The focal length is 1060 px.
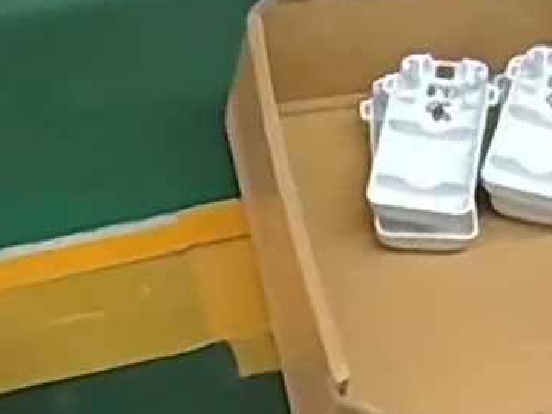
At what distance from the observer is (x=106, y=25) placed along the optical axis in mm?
630

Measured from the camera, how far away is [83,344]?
1.433 ft

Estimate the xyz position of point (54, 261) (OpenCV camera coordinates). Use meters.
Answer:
(-0.097, 0.024, 0.465)

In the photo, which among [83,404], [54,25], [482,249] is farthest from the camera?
[54,25]

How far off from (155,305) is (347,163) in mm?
109

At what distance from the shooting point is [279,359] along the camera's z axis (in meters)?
0.432

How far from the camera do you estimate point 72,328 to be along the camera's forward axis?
1.445ft

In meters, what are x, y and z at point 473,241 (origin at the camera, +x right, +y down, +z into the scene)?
(0.087, 0.015, 0.468)

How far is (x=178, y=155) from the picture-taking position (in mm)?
654

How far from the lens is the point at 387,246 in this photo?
461 mm

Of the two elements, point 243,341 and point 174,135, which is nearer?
point 243,341

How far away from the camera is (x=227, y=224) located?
47.4 cm

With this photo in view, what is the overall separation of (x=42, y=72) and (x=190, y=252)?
0.211 meters

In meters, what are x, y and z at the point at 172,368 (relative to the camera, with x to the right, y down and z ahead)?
(-0.042, 0.066, 0.435)

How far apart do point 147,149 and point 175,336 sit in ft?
0.744

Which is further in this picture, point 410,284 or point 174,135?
point 174,135

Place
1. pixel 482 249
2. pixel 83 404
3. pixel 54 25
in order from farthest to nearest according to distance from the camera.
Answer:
pixel 54 25
pixel 482 249
pixel 83 404

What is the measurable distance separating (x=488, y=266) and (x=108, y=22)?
0.288 metres

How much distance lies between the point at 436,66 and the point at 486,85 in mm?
27

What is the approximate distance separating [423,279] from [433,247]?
0.058ft

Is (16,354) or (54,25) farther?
(54,25)

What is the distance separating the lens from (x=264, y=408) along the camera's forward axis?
421mm

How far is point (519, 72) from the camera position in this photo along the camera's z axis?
50.8cm
